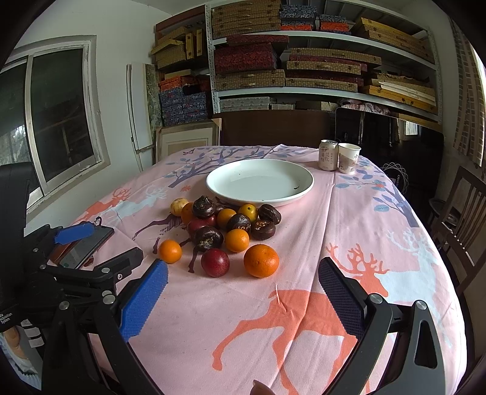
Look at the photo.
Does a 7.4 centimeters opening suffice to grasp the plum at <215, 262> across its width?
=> Yes.
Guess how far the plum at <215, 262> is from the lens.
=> 23.0 centimeters from the camera.
